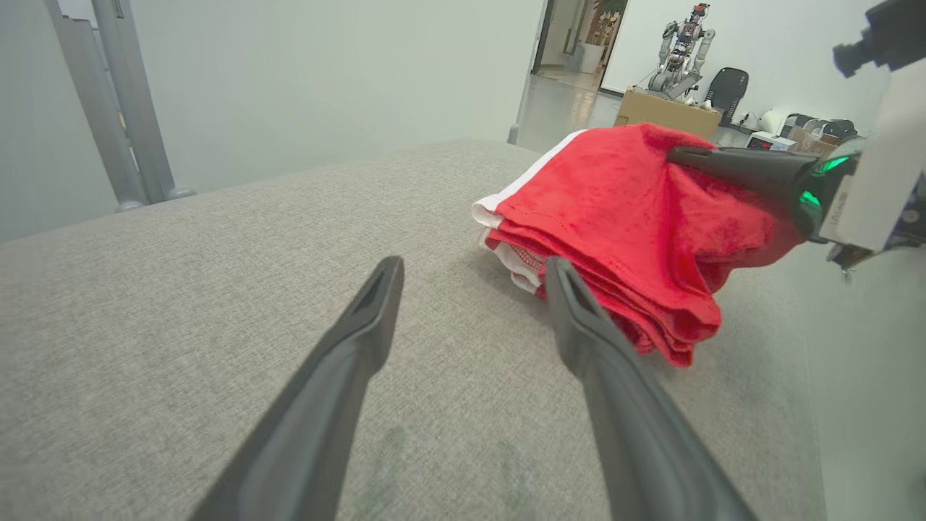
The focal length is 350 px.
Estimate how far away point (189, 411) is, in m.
0.136
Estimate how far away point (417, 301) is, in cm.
21.0
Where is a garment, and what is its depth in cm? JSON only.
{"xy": [654, 226], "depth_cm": 21.9}
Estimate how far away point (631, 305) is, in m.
0.189
